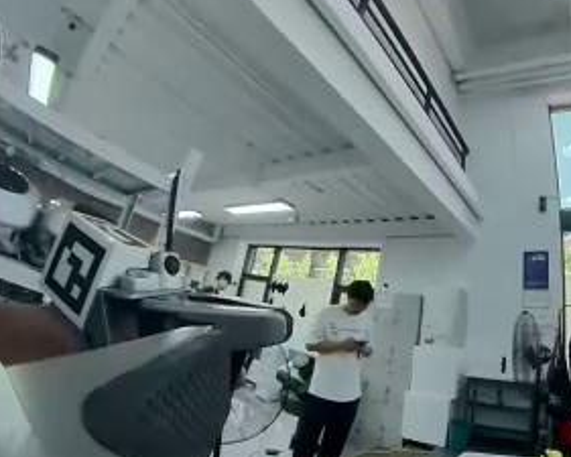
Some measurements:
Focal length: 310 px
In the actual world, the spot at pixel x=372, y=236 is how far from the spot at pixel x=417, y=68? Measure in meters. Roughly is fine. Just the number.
2.7
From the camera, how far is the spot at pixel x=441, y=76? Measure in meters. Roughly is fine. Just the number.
3.6
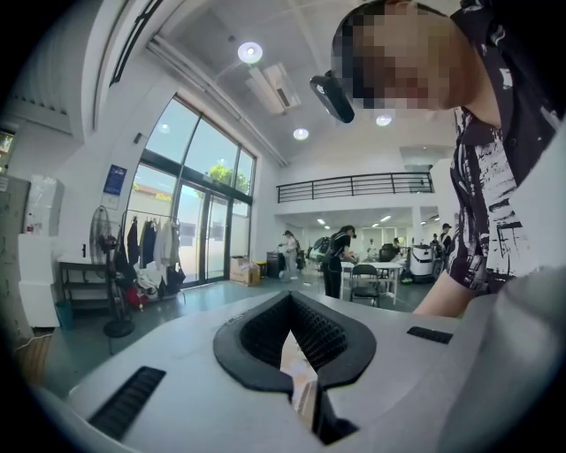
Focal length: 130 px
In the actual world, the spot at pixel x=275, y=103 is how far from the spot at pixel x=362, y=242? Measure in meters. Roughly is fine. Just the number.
9.1
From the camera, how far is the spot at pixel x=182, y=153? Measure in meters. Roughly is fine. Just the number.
2.5
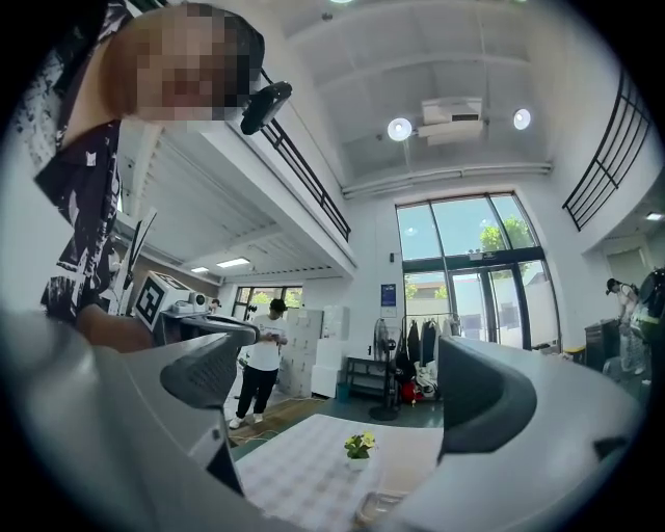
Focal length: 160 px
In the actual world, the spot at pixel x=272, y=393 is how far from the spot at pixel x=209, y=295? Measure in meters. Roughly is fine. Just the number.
5.3
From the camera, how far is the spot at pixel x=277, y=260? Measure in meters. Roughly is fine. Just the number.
3.8
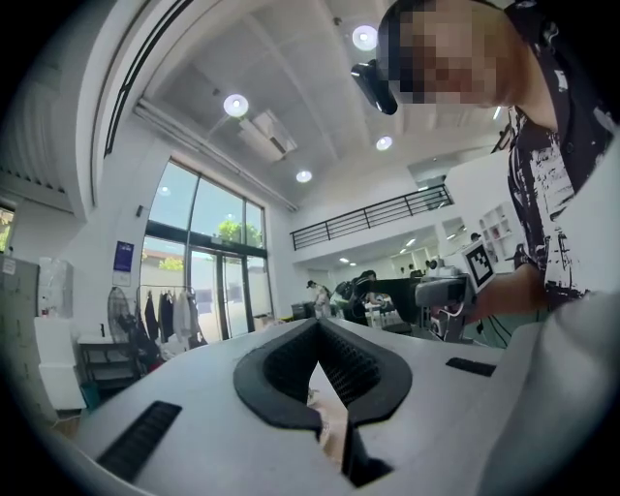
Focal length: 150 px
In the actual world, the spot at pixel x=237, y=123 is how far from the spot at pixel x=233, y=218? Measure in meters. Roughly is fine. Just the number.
2.9
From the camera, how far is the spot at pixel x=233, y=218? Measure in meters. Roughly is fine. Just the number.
4.2
